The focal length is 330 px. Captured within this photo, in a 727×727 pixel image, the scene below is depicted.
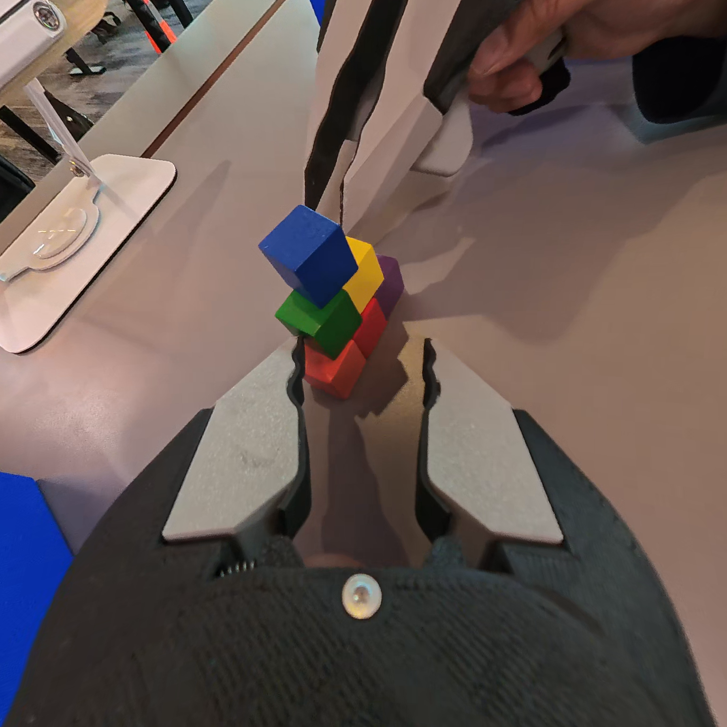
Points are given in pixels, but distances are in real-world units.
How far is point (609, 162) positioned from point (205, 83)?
449mm

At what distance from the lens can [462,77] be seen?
12.1cm

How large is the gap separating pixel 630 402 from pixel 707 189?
0.407 feet

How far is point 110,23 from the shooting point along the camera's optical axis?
11.286 ft

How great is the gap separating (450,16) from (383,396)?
0.146m

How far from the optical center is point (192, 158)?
33.2 cm

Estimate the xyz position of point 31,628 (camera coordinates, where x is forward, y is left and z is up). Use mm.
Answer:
(132, 135, -108)

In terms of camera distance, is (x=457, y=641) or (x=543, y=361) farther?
(x=543, y=361)

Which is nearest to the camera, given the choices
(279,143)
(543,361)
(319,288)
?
(319,288)

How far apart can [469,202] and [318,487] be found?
0.628 ft

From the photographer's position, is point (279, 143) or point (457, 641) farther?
point (279, 143)

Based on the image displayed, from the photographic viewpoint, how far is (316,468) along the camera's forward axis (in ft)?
0.540

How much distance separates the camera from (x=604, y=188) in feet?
0.602

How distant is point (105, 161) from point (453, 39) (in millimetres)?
439

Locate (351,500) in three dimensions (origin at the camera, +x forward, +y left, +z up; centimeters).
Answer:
(15.3, 0.5, -6.6)

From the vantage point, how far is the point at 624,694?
0.130 feet

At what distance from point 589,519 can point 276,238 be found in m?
0.128

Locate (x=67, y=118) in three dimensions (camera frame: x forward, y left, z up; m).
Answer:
(1.600, 1.416, 1.167)

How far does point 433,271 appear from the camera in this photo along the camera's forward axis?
0.193 m

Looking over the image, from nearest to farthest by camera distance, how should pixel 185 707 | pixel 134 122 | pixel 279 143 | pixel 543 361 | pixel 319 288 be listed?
1. pixel 185 707
2. pixel 319 288
3. pixel 543 361
4. pixel 279 143
5. pixel 134 122

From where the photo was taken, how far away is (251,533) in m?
0.063

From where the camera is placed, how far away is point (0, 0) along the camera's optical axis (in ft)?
0.633

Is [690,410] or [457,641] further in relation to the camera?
[690,410]
